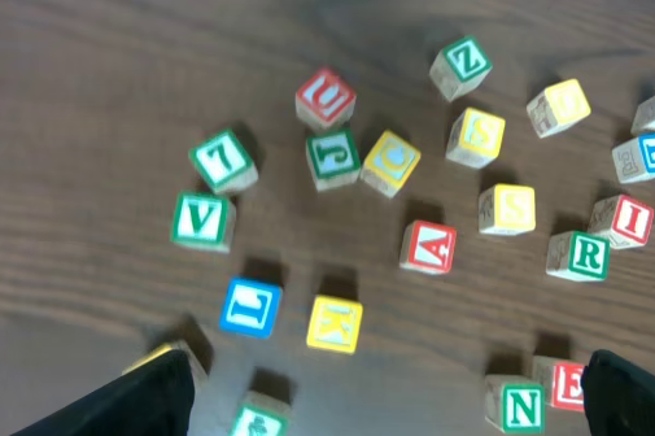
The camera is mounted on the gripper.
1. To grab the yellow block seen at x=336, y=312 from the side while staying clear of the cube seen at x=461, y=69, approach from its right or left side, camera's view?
left
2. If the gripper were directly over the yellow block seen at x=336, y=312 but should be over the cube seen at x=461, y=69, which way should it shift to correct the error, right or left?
right
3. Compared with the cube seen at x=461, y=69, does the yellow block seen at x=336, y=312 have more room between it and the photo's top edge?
yes
